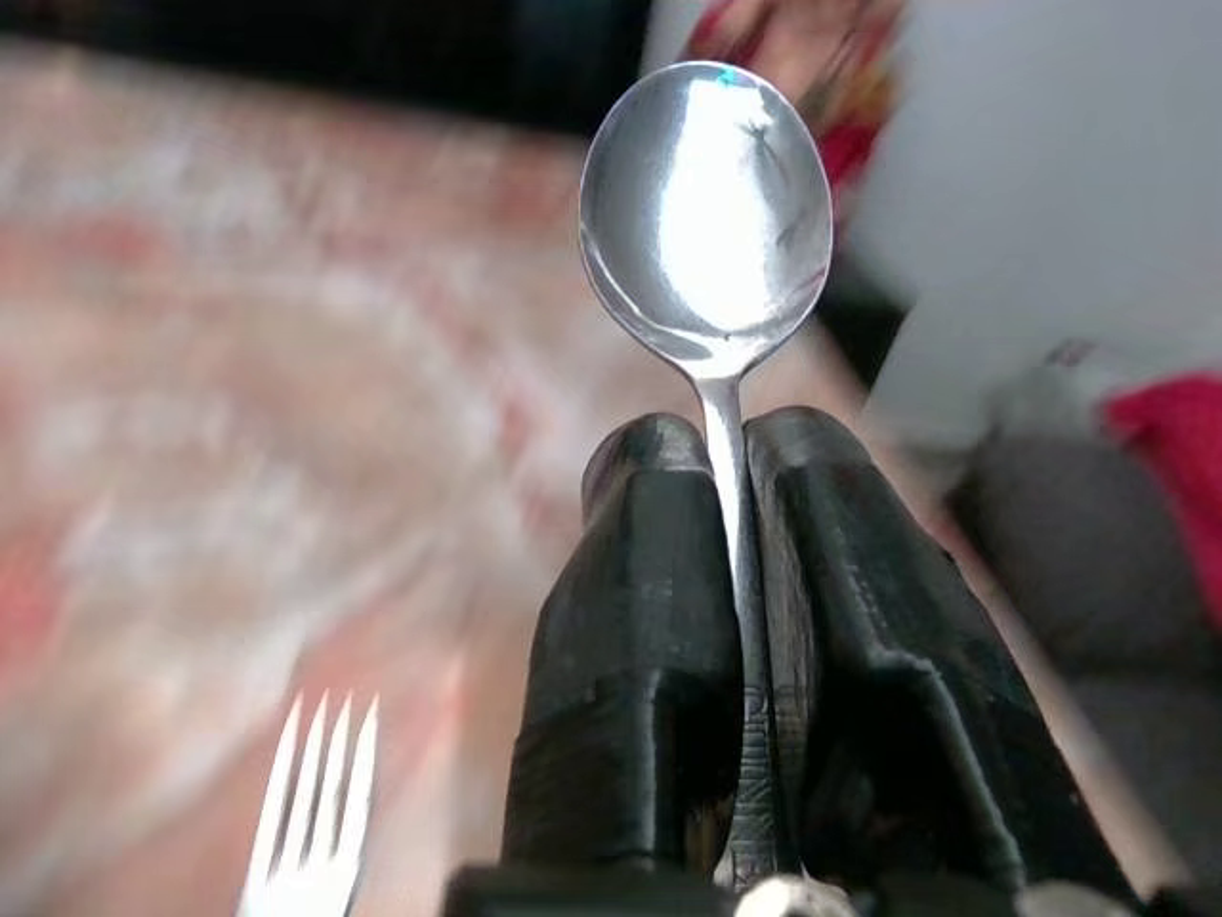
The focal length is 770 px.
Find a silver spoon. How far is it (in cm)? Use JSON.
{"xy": [707, 191], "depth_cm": 11.9}
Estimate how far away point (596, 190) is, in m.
0.120
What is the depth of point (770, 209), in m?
0.119
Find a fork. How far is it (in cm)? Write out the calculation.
Position in the image: (308, 814)
Opposite edges: (265, 797), (369, 820)
Apparent size = √((369 - 265)² + (820 - 797)²) = 107 px
Real size ≈ 2.8 cm
Distance = focal length × real size / apparent size = 770 × 2.8 / 107 = 20.1 cm
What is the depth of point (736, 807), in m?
0.073
